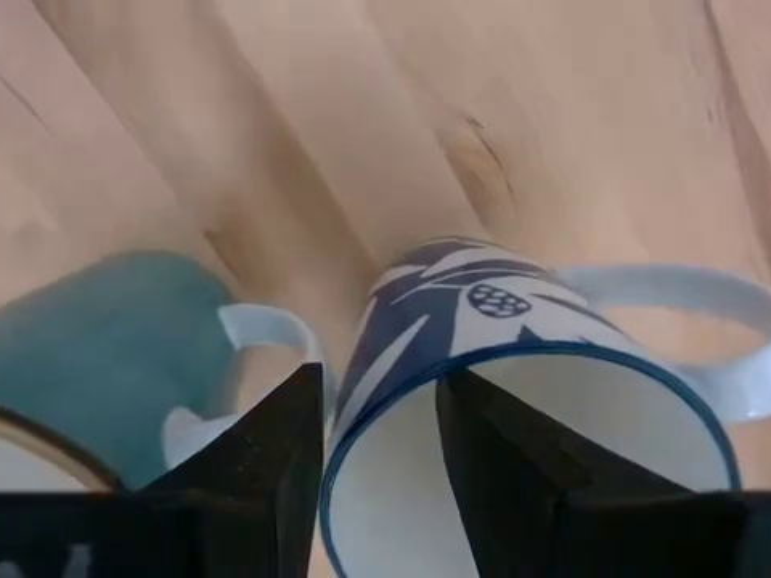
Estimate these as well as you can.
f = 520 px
Scanning the image column by column from right to left, which do you reach first, the mug located at (x=474, y=310) or the handle located at (x=256, y=323)?
[a] the mug
[b] the handle
a
Which statement about distance from the camera is true: the handle located at (x=256, y=323) is nearer or the mug located at (x=474, y=310) is nearer?
[a] the handle is nearer
[b] the mug is nearer
b
Would it be false to say the handle located at (x=256, y=323) is to the right of the mug located at (x=474, y=310) from the camera's view?
[a] no
[b] yes
b
Suppose the handle located at (x=256, y=323) were placed in the mug located at (x=474, y=310)'s spot. Would it appear larger in the camera image than it does now?
[a] yes
[b] no
a
